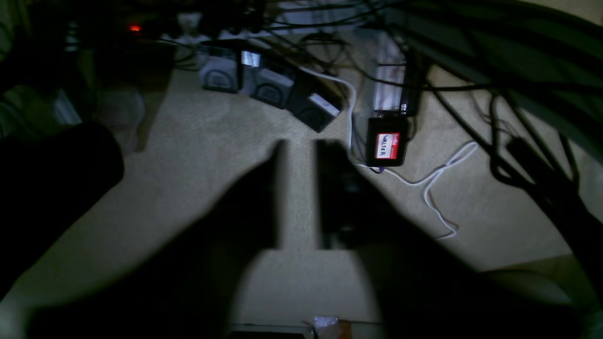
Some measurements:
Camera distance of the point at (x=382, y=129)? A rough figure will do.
609 millimetres
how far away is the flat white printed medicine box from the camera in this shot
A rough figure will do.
I can't find the flat white printed medicine box in this picture.
